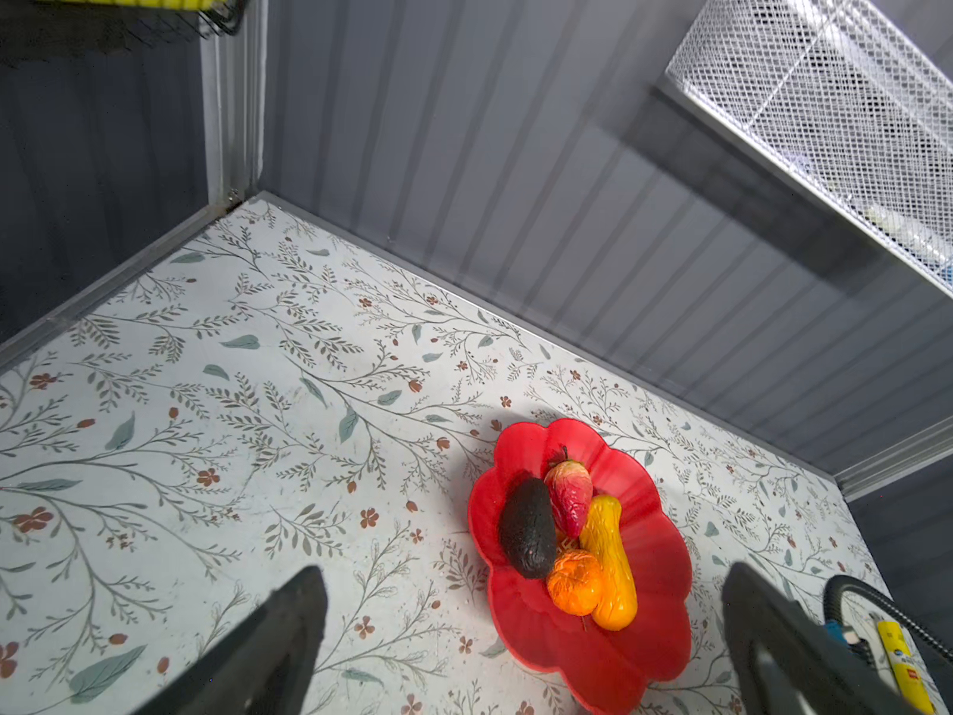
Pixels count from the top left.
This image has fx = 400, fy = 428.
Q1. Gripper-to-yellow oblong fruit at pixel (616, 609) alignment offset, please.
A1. Right: 89 mm, down: 275 mm.

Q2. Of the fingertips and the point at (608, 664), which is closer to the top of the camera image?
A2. The fingertips.

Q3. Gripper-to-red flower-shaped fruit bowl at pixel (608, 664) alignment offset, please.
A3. Right: 77 mm, down: 294 mm.

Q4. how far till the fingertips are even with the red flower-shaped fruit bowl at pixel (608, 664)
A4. 139 mm.

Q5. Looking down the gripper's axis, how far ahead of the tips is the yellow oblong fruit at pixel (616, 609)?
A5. 174 mm.

